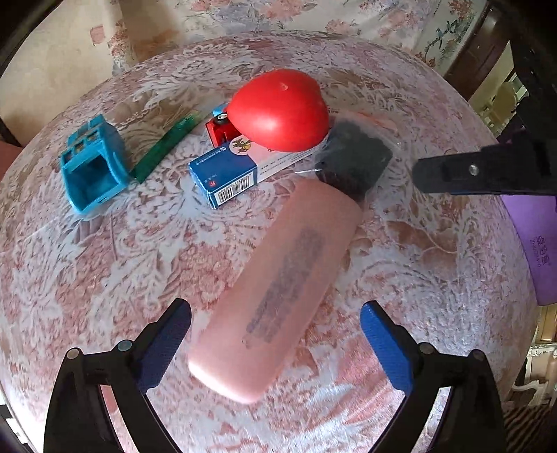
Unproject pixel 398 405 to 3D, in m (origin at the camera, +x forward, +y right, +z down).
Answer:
(0.109, 0.096, 0.128)

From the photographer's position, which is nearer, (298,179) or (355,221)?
(355,221)

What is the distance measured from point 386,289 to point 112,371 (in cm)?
16.4

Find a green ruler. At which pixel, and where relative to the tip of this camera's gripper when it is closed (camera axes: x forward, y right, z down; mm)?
[165,146], offset (28, -96, -117)

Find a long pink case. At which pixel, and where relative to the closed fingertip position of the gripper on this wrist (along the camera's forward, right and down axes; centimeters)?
(275, 293), offset (-2.4, 0.0, -0.8)

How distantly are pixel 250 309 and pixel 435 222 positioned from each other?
0.179 meters

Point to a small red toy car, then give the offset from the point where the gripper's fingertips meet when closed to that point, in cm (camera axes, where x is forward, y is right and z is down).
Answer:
[220,130], offset (1.0, -4.0, -11.7)

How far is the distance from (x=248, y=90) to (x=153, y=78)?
231 mm

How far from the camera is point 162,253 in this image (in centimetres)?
13.8

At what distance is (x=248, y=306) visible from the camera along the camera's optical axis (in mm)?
104

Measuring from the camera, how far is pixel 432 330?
0.128m

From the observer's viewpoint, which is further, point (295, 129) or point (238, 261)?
point (238, 261)

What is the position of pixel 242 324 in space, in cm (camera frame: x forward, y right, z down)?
(10.1, -1.6, 4.2)

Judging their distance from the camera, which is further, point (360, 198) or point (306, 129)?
point (360, 198)

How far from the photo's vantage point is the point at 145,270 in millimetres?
133

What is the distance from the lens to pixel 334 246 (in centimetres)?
11.8

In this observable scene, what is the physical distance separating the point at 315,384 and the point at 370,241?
0.356 ft

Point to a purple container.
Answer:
(536, 244)

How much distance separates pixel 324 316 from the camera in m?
0.131

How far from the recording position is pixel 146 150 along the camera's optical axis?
16.3cm

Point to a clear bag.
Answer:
[353,162]

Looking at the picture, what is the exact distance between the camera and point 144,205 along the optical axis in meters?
0.148
